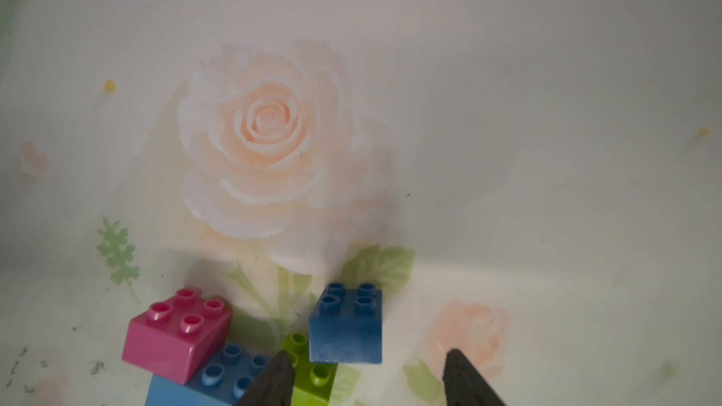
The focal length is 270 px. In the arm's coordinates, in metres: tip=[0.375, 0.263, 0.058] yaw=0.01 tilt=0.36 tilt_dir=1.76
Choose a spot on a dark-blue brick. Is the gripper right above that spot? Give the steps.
Dark-blue brick: at (344, 330)
Going straight down, the gripper lands at: (372, 328)
Gap right in the picture ~ -0.012 m
Gap up in the picture ~ -0.001 m
Picture right, in the arm's axes = (cos(yaw), sin(yaw)) = (cos(0.01), sin(0.01)) = (1.000, 0.010)
Picture up, in the arm's axes = (-sin(yaw), cos(yaw)) = (-0.010, 1.000)
Move = gap right * picture right + gap up * picture up = -0.012 * (1.000, 0.010) + (-0.001) * (-0.010, 1.000) = (-0.012, -0.001) m
Goal = tip + move = (0.375, 0.263) + (-0.012, -0.001) = (0.363, 0.262) m
Distance to move = sqrt((-0.012)**2 + (-0.001)**2) = 0.012 m
Lined up (within 0.02 m)? 0.012 < 0.02, so yes
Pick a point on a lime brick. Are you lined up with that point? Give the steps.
Lime brick: at (312, 387)
Going straight down, the gripper lands at: (372, 328)
Gap right in the picture ~ -0.030 m
Gap up in the picture ~ -0.035 m
Picture right, in the arm's axes = (cos(yaw), sin(yaw)) = (cos(0.01), sin(0.01)) = (1.000, 0.010)
Picture up, in the arm's axes = (-sin(yaw), cos(yaw)) = (-0.010, 1.000)
Move = gap right * picture right + gap up * picture up = -0.030 * (1.000, 0.010) + (-0.035) * (-0.010, 1.000) = (-0.030, -0.035) m
Goal = tip + move = (0.375, 0.263) + (-0.030, -0.035) = (0.345, 0.228) m
Distance to move = sqrt((-0.030)**2 + (-0.035)**2) = 0.046 m
Lined up (within 0.02 m)? 0.046 >= 0.02, so no
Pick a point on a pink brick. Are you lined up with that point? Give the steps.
Pink brick: at (176, 336)
Going straight down, the gripper lands at: (372, 328)
Gap right in the picture ~ -0.098 m
Gap up in the picture ~ -0.013 m
Picture right, in the arm's axes = (cos(yaw), sin(yaw)) = (cos(0.01), sin(0.01)) = (1.000, 0.010)
Picture up, in the arm's axes = (-sin(yaw), cos(yaw)) = (-0.010, 1.000)
Move = gap right * picture right + gap up * picture up = -0.098 * (1.000, 0.010) + (-0.013) * (-0.010, 1.000) = (-0.098, -0.014) m
Goal = tip + move = (0.375, 0.263) + (-0.098, -0.014) = (0.277, 0.249) m
Distance to move = sqrt((-0.098)**2 + (-0.014)**2) = 0.099 m
Lined up (within 0.02 m)? 0.099 >= 0.02, so no
